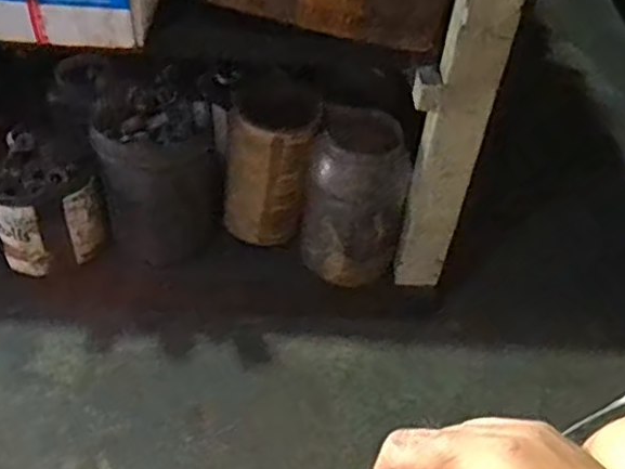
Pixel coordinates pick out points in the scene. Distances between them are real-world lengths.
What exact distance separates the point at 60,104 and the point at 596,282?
96.0cm

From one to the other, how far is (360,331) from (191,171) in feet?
1.27

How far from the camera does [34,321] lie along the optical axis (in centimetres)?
112.4

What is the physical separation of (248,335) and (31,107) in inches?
19.38

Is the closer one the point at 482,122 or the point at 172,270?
the point at 482,122

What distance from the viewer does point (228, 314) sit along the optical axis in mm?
1138

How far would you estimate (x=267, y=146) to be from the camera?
3.229ft

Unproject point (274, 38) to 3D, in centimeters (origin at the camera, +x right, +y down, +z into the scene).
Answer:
(-5.6, -29.1, 106.1)

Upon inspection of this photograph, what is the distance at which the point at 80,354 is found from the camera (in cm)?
110.6

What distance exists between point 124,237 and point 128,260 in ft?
0.12

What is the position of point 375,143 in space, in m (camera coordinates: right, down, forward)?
(0.085, -0.123, 0.971)

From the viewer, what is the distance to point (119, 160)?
0.95 m

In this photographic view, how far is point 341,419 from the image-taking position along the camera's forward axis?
103.2 centimetres

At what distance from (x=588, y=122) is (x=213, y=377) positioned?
3.137ft

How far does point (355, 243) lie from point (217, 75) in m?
0.32

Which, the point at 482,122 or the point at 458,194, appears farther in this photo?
the point at 458,194

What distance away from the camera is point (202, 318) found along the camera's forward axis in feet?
3.69

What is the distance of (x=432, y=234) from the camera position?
1040 mm

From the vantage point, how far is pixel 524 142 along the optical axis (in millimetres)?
1346

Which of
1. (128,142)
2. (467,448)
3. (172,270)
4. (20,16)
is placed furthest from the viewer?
(172,270)

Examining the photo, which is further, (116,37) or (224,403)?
(224,403)

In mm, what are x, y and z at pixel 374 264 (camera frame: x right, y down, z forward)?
(92, 45, 1074)

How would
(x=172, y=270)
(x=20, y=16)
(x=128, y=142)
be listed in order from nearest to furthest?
(x=20, y=16) → (x=128, y=142) → (x=172, y=270)
